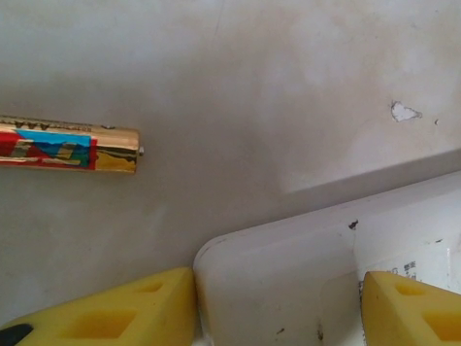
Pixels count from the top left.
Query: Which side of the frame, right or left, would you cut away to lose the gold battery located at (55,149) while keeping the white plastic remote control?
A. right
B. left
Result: B
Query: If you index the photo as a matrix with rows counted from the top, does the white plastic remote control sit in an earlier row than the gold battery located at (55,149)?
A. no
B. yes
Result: A
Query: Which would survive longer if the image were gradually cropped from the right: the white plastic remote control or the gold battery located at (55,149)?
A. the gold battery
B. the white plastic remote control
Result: A
